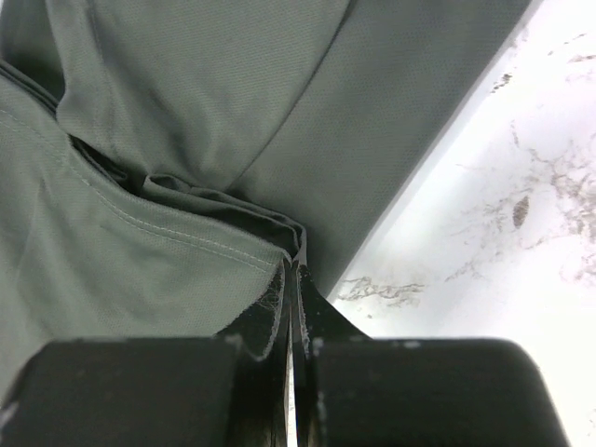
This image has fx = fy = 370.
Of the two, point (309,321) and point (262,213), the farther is point (262,213).
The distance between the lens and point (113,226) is 177 mm.
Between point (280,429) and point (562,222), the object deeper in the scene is point (562,222).
